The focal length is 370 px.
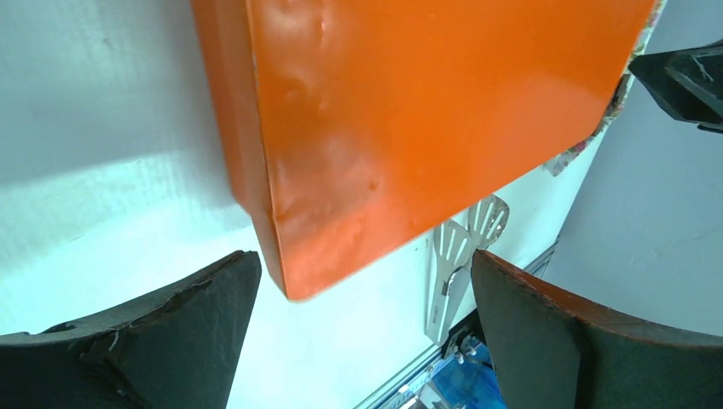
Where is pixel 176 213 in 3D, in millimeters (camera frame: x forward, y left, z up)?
(185, 96, -2)

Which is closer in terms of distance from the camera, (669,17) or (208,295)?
(208,295)

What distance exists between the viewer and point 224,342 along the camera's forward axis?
114mm

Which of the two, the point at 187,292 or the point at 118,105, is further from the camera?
the point at 118,105

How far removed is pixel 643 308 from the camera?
755 mm

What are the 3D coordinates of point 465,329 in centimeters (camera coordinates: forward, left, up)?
(62.1, -16.6, -20.3)

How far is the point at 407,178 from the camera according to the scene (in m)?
0.185

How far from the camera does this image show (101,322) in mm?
74

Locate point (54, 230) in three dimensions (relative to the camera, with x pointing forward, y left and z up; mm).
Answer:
(152, 130, -9)

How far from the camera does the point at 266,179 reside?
0.129m

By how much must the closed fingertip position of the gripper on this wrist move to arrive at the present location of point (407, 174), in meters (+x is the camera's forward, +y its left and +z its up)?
(0.033, -0.022, 0.035)

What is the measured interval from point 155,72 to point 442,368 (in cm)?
64.9

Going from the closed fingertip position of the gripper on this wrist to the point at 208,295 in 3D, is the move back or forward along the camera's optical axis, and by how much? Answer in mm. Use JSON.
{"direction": "back", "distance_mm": 47}

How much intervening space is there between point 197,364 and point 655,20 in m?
0.701

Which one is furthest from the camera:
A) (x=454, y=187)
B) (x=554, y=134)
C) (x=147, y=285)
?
(x=554, y=134)

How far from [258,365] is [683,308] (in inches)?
31.79

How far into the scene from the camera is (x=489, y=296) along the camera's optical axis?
0.409ft

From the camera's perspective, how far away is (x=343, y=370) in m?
0.396

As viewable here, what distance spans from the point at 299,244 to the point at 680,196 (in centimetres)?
76.0

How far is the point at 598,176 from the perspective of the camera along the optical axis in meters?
0.732

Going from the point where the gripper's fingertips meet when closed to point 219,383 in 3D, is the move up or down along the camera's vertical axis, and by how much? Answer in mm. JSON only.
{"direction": "down", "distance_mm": 34}

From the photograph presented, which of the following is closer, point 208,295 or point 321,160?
point 208,295

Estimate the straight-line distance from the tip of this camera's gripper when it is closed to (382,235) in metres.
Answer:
0.050

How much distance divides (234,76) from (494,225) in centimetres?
34.7

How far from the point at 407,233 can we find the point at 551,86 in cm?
14.0

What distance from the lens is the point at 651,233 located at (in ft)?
2.287

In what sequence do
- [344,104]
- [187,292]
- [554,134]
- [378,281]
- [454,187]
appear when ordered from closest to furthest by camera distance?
[187,292]
[344,104]
[454,187]
[554,134]
[378,281]
